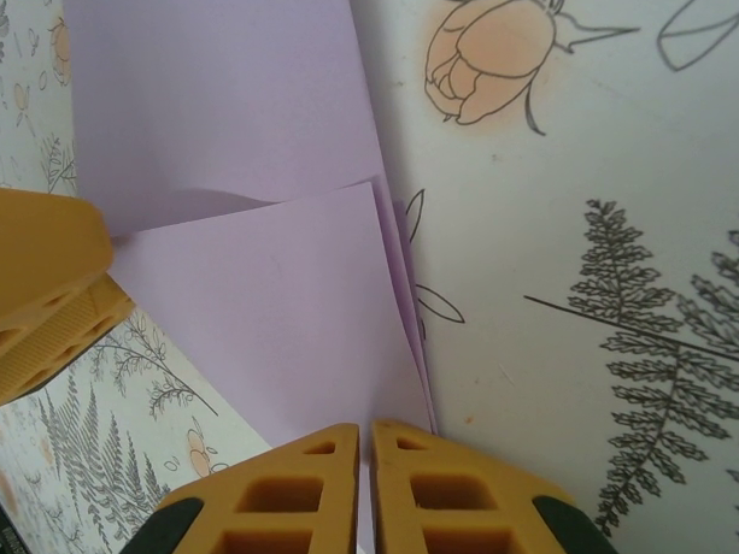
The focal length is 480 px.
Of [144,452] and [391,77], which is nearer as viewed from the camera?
[391,77]

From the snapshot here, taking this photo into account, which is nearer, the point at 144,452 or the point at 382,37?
the point at 382,37

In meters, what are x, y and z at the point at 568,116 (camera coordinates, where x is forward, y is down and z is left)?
(0.060, -0.020, -0.025)

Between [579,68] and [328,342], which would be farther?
[328,342]

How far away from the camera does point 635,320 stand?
2.39 inches

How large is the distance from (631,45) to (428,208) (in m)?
0.034

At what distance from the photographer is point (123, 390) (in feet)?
0.567

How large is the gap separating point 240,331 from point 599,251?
78 mm

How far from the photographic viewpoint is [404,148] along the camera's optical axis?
76mm

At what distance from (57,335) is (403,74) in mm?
111

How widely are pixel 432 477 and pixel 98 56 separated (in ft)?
0.435

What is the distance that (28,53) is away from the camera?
161mm

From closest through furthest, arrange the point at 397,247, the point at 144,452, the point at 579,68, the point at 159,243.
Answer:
the point at 579,68 → the point at 397,247 → the point at 159,243 → the point at 144,452

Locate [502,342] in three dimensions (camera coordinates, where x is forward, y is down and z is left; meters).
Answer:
(0.073, 0.010, -0.020)

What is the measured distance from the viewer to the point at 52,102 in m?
0.157

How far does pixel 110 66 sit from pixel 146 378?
96 mm

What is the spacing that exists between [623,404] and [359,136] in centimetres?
5.6

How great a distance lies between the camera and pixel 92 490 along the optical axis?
22.5 centimetres

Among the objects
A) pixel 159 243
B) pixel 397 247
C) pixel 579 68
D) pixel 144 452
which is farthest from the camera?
pixel 144 452

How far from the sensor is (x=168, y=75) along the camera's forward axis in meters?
0.107

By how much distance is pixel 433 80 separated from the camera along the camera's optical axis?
0.231 feet

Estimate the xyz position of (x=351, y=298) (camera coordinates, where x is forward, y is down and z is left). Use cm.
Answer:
(8.7, 0.4, 0.3)

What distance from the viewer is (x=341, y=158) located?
0.081m
